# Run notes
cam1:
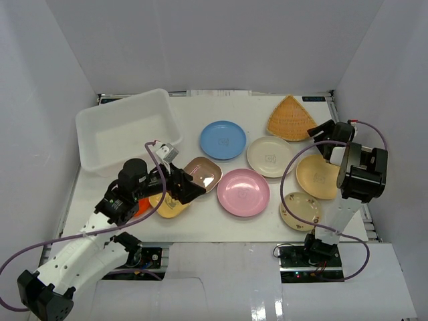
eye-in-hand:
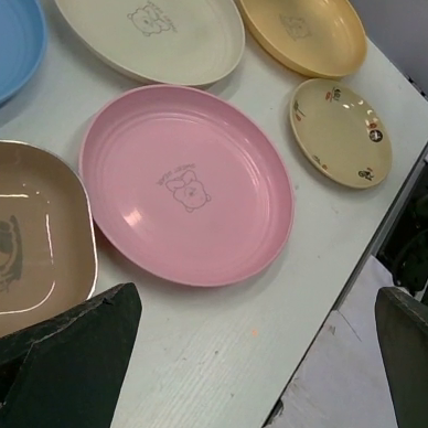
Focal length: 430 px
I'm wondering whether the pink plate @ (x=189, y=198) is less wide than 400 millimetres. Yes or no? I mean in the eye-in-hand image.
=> yes
